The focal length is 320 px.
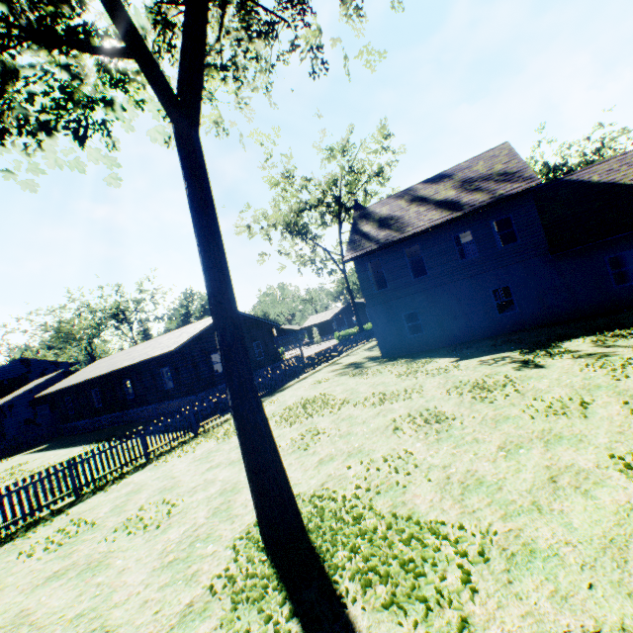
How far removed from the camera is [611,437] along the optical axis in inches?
208

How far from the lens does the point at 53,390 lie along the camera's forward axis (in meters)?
28.8

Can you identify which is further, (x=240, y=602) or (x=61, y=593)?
(x=61, y=593)

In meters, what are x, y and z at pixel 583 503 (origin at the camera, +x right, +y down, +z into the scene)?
(3.44, 2.42, 4.08)

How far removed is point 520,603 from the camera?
3.09 meters

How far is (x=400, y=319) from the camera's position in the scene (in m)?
19.9

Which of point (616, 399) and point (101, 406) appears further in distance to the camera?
point (101, 406)

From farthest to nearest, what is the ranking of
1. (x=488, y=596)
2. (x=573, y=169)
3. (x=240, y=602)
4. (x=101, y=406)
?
(x=573, y=169)
(x=101, y=406)
(x=240, y=602)
(x=488, y=596)

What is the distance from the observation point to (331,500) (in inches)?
230

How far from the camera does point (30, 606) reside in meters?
5.33

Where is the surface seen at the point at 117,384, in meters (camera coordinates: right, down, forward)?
(-16.52, 5.62, 26.23)

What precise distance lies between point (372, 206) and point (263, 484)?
23493 millimetres

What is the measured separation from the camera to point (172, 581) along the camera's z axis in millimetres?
4926

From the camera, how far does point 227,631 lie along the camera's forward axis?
3734 millimetres

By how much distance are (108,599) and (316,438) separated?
18.4 feet

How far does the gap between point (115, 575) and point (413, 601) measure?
525 cm

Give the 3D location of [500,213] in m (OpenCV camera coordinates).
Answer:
(9.83, -5.51, 16.88)

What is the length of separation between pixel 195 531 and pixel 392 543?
4.04 m

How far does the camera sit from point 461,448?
251 inches

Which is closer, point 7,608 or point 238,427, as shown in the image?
point 238,427

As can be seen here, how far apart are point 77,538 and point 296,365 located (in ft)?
54.4

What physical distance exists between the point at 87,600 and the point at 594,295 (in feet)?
68.5

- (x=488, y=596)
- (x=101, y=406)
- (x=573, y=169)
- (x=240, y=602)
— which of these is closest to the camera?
(x=488, y=596)
